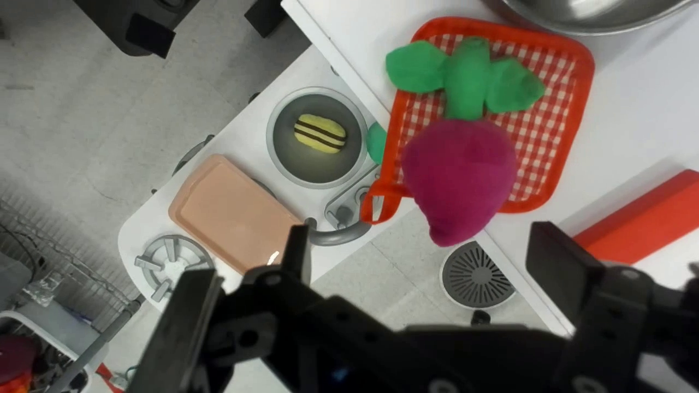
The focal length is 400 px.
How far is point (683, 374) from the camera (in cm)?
11.0
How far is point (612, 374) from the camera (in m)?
0.07
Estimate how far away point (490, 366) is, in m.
0.08
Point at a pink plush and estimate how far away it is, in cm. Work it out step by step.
Pixel: (460, 160)
Edges: (437, 121), (487, 222)
Size in the image = √((487 − 437)² + (222 − 121)²) = 113 px
Physical size ≈ 5.9 cm
Distance from the camera = focal length × physical size / size in the image = 400 × 5.9 / 113 = 20.9 cm
